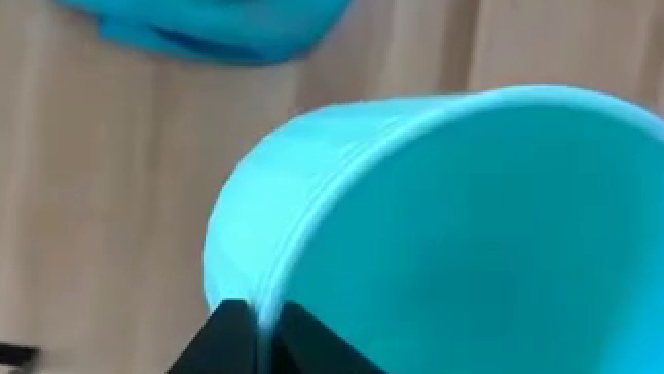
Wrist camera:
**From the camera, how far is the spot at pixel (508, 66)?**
14.4 in

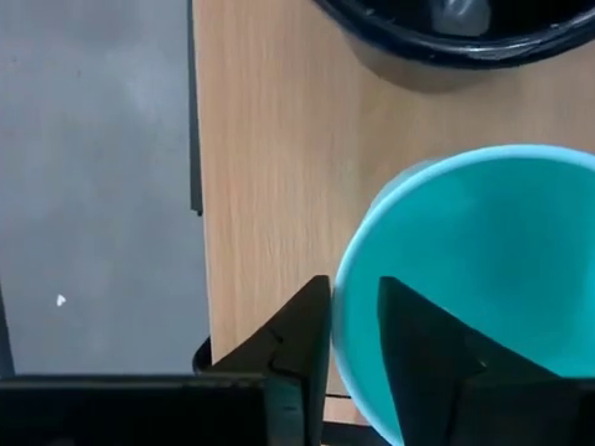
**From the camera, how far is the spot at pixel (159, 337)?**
47.4 in

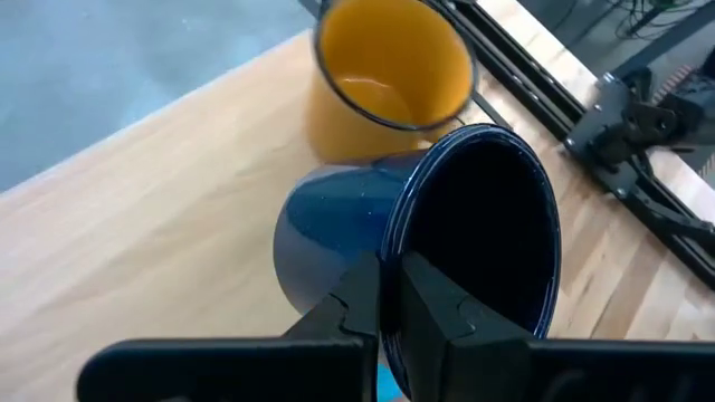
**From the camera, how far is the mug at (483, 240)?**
6.1 in

